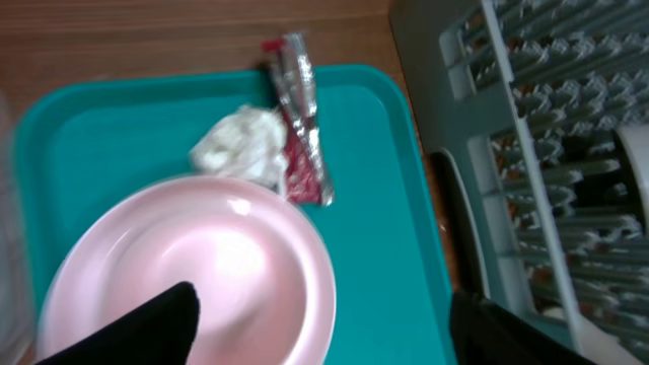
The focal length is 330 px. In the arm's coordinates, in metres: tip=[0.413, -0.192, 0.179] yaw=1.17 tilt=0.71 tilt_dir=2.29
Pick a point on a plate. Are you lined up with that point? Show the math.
Plate: pixel (204, 231)
Where the gripper would land if it went straight down: (246, 261)
Gap right in the picture ≈ -0.032 m
Gap up in the picture ≈ 0.021 m
Picture right, in the arm's axes = (cos(yaw), sin(yaw)) = (cos(1.17), sin(1.17)) = (0.390, 0.921)
Picture up, in the arm's axes = (-sin(yaw), cos(yaw)) = (-0.921, 0.390)
Move = gap right × picture right + gap up × picture up = -0.032 × (0.390, 0.921) + 0.021 × (-0.921, 0.390) = (-0.032, -0.021) m
New position = tip + move = (0.413, -0.192) + (-0.032, -0.021) = (0.381, -0.213) m
Distance to move = √((-0.032)² + (-0.021)²) = 0.038 m
Lined up (within 0.02 m)? 0.038 ≥ 0.02, so no
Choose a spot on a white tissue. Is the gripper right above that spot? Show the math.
White tissue: pixel (237, 152)
Where the gripper would land if it went straight down: (246, 261)
Gap right in the picture ≈ -0.014 m
Gap up in the picture ≈ 0.077 m
Picture right, in the arm's axes = (cos(yaw), sin(yaw)) = (cos(1.17), sin(1.17)) = (0.390, 0.921)
Picture up, in the arm's axes = (-sin(yaw), cos(yaw)) = (-0.921, 0.390)
Move = gap right × picture right + gap up × picture up = -0.014 × (0.390, 0.921) + 0.077 × (-0.921, 0.390) = (-0.076, 0.017) m
New position = tip + move = (0.413, -0.192) + (-0.076, 0.017) = (0.337, -0.175) m
Distance to move = √((-0.076)² + 0.017²) = 0.078 m
Lined up (within 0.02 m)? 0.078 ≥ 0.02, so no
